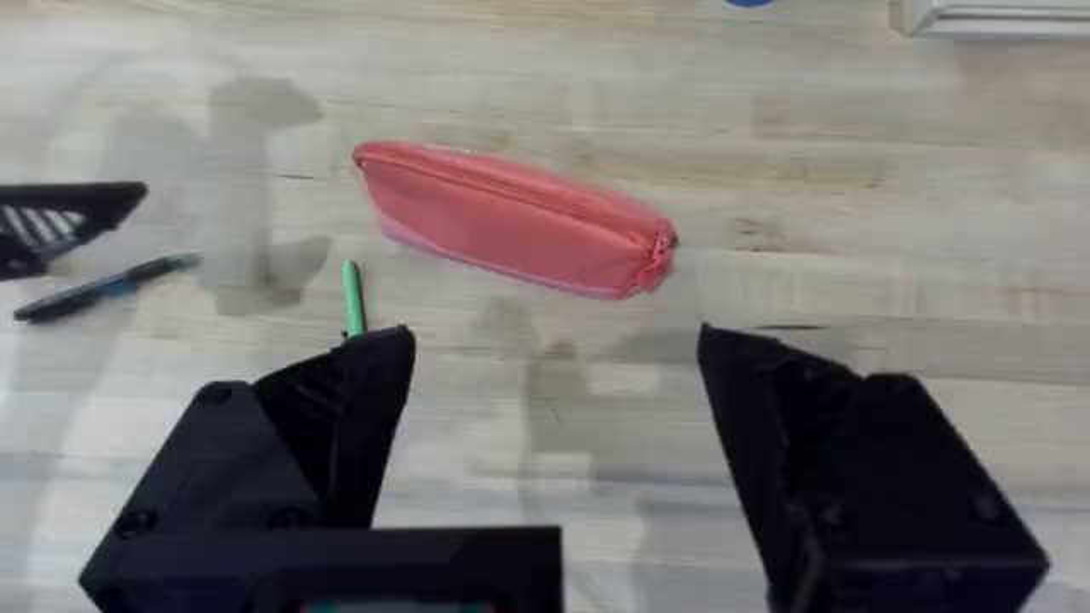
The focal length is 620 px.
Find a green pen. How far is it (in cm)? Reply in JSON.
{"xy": [355, 293], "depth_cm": 48.3}
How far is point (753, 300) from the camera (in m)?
0.480
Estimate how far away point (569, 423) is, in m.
0.472
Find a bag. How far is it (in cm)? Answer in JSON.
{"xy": [510, 217], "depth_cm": 40.8}
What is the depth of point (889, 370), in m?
0.470
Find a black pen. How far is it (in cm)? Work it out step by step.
Pixel: (103, 285)
Edges: (19, 320), (199, 257)
Span in the image = sqrt((199 - 19)**2 + (320 - 257)**2) = 191 px
Physical span ~ 14.9 cm
Depth = focal length * physical span / span in the image = 620 * 14.9 / 191 = 48.4 cm
